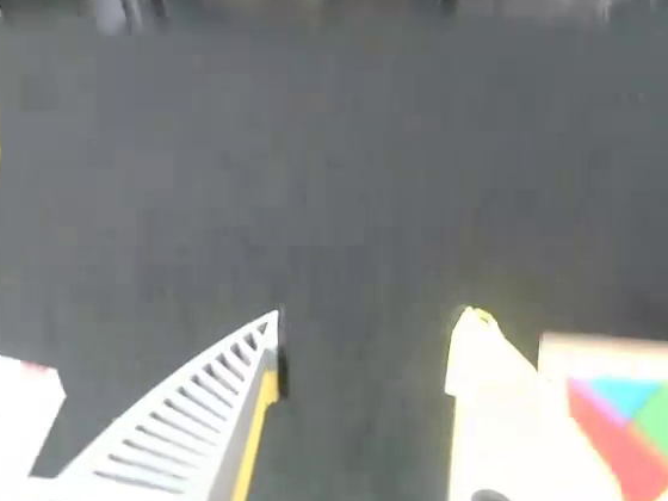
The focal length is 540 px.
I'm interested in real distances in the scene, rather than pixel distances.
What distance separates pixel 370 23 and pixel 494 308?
24.3 cm

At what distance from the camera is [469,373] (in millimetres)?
102

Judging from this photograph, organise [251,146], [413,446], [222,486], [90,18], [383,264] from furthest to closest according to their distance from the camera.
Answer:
[90,18]
[251,146]
[383,264]
[413,446]
[222,486]

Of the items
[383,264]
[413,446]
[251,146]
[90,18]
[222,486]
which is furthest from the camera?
[90,18]

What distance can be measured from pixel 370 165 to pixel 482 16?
6.21 inches

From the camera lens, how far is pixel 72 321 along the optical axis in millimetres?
335

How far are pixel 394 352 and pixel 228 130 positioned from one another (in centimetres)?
19.9

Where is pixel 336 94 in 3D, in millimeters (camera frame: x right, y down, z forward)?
(2, -114, 394)

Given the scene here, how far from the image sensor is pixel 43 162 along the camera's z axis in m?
0.39

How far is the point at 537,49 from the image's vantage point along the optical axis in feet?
1.30

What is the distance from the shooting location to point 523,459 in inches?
3.22

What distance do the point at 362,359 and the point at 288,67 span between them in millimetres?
231

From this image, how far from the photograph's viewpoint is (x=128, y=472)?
0.258 ft

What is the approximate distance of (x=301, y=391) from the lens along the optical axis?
0.996 ft

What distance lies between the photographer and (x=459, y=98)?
38.3cm

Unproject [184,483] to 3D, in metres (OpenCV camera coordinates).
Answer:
(-0.021, 0.033, 0.077)

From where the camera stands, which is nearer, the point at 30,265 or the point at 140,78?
the point at 30,265

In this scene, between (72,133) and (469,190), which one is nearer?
(469,190)

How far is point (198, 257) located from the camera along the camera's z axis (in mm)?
347

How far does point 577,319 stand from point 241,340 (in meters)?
0.25

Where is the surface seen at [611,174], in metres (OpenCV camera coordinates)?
(0.173, -0.047, 0.346)

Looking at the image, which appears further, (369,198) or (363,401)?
(369,198)

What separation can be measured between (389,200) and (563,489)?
284mm
